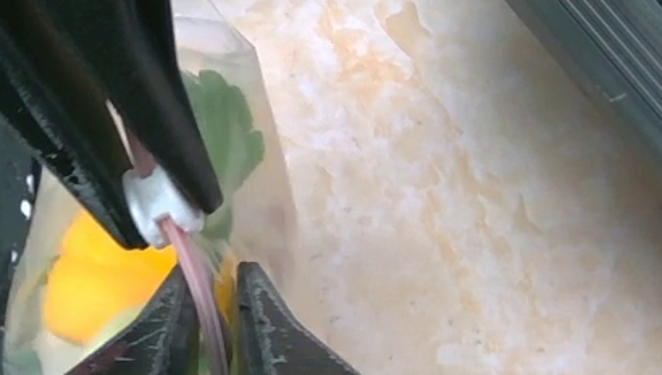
Comparing pixel (x=439, y=78) and pixel (x=31, y=80), the smaller distance from the camera belongs to pixel (x=31, y=80).
From the camera's viewpoint, the farther of pixel (x=409, y=319) and pixel (x=622, y=88) is pixel (x=409, y=319).
From the viewpoint of this photo, pixel (x=641, y=288) is 47 cm away.
Pixel (x=439, y=78) and pixel (x=622, y=88) are 18 cm apart.
Looking at pixel (x=436, y=215) and pixel (x=150, y=15), what sits nearer the lens is pixel (x=150, y=15).
